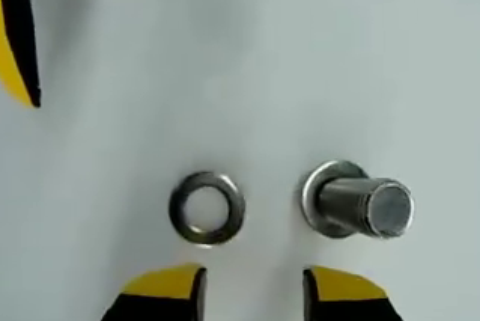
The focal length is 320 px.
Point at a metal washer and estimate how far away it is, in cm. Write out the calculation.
Location: (205, 180)
Opposite edges: (169, 209), (244, 209)
Size in the image = 244 − 169 = 75 px
Real size ≈ 3.6 cm
Depth = focal length × real size / size in the image = 320 × 3.6 / 75 = 15.4 cm
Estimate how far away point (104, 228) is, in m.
0.147
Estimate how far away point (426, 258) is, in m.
0.146
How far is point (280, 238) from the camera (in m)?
0.148
